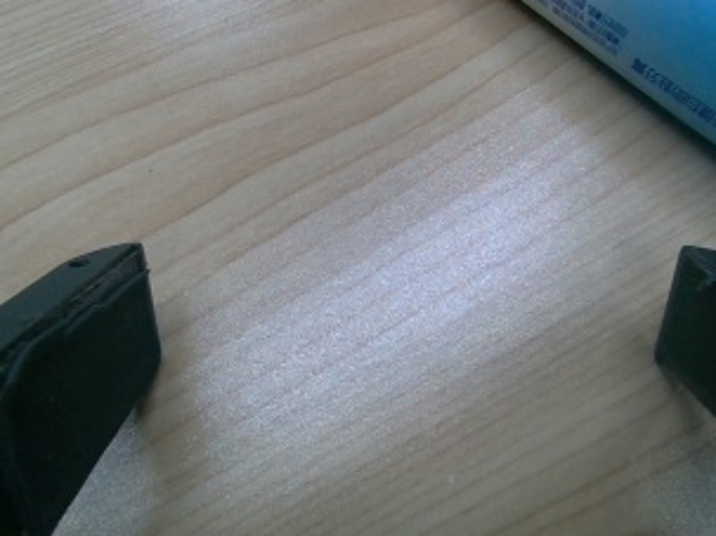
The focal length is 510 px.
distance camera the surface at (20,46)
130 millimeters.

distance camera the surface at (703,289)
68 millimeters.

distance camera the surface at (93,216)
111 millimeters.

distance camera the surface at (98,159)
117 millimeters.

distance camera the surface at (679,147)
116 millimeters.

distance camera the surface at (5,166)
116 millimeters.

